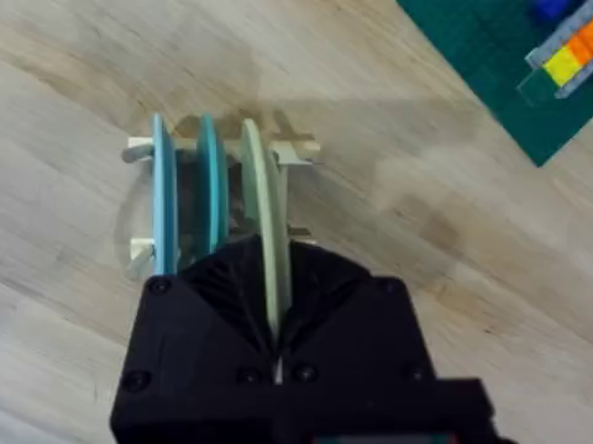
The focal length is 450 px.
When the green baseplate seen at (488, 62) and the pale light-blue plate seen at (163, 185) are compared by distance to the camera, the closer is the pale light-blue plate.
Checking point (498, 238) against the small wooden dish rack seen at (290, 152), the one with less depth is the small wooden dish rack seen at (290, 152).
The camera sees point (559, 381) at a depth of 384 mm.
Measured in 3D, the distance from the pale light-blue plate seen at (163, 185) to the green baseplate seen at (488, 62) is 242 mm.
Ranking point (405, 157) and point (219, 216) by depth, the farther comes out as point (405, 157).
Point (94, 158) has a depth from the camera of 297 mm.
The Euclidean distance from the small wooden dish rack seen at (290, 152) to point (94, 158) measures 132 mm.
